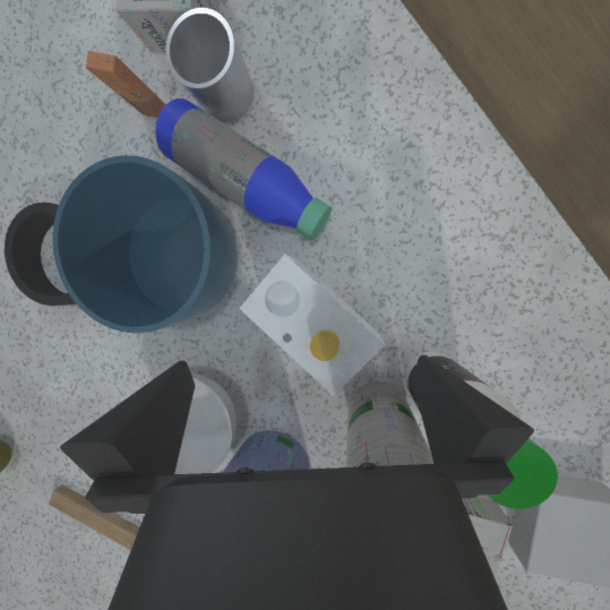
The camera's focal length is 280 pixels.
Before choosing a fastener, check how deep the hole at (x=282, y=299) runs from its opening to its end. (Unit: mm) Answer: 6
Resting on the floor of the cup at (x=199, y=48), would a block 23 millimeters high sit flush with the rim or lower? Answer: yes
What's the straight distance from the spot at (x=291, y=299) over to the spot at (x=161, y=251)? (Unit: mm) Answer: 148
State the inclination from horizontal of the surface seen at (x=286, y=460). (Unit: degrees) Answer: 90
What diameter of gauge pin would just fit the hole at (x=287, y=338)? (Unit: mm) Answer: 7
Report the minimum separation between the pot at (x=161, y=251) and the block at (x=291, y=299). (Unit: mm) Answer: 28
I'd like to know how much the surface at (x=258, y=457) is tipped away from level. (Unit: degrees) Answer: 90
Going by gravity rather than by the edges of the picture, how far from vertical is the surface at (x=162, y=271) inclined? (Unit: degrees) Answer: 90
